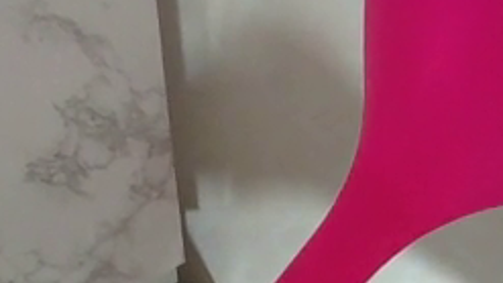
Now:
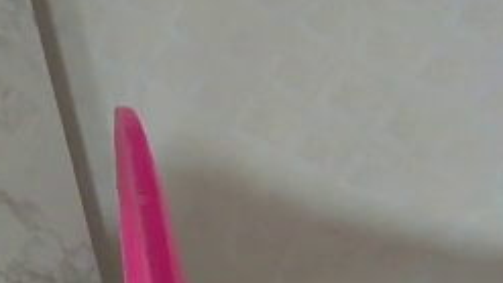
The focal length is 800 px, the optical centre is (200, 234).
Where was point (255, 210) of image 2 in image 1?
[344, 78]
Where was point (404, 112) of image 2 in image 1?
out of view
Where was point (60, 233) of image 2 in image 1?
[130, 73]
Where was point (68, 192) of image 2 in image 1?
[146, 30]
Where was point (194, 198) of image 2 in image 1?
[281, 55]
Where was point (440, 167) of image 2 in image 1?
out of view
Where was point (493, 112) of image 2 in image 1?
out of view
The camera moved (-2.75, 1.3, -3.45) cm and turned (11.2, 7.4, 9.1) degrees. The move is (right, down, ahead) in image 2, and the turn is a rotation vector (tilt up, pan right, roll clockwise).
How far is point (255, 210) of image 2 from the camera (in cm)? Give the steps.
Same point in image 1: (344, 78)
Lens distortion: small
With the camera's turn undone = (344, 78) rotated by (-11.2, -7.4, -9.1) degrees = (224, 225)
Parallax in x = 224 - 255 = -31 px
Pixels from centre = 224 - 200 = 24 px
Depth = (focal length × move right - pixels from centre × move ahead) / parallax = (800 × (-2.75) - 24 × (-3.45)) / (-31) = (-2200 - (-82.8)) / (-31) = -2117.2 / (-31) = 68.3 cm
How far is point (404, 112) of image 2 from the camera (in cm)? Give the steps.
Same point in image 1: out of view, so can't triangulate
Estimated depth ≈ 63.5 cm
